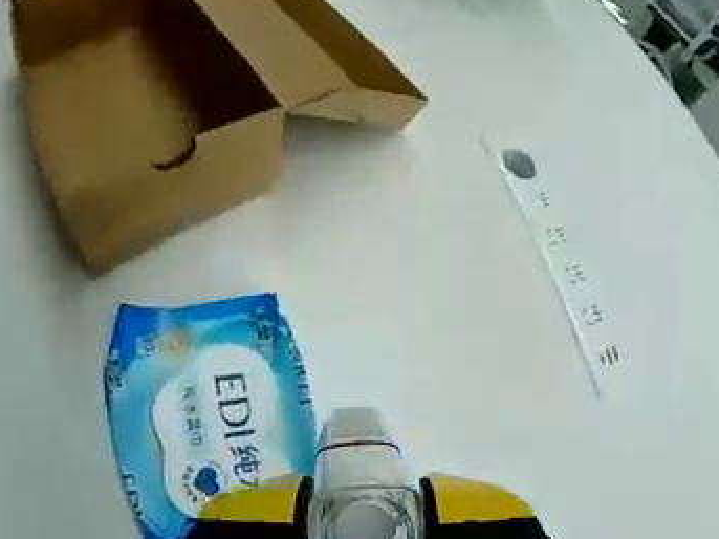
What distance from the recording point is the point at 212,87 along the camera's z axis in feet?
1.098

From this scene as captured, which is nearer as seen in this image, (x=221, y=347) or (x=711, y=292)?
(x=221, y=347)

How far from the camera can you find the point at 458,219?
1.220 feet

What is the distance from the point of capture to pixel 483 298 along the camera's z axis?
343 millimetres

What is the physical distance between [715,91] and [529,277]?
2900 mm

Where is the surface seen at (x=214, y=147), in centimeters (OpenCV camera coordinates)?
(-8.6, -7.3, 24.7)

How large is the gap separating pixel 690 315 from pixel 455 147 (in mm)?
338

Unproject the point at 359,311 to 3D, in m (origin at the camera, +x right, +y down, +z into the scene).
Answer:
(0.000, 0.030, 0.313)

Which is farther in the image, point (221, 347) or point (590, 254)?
point (590, 254)

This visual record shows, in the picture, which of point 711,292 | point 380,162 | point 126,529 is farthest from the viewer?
point 711,292

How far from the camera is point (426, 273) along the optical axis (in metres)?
0.340

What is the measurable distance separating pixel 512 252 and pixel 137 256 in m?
0.304

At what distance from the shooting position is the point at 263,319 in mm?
255

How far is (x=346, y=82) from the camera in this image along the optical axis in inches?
15.03

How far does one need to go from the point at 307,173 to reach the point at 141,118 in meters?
0.156

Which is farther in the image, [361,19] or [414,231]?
[361,19]

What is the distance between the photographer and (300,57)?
34.5cm

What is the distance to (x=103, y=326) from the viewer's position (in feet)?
0.856

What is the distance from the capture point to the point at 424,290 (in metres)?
0.333

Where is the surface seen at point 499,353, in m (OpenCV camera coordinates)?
(0.108, 0.064, 0.325)

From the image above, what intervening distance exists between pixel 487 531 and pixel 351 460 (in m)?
0.046

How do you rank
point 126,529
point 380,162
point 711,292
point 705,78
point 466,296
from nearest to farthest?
1. point 126,529
2. point 466,296
3. point 380,162
4. point 711,292
5. point 705,78

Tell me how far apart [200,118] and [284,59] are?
90 millimetres
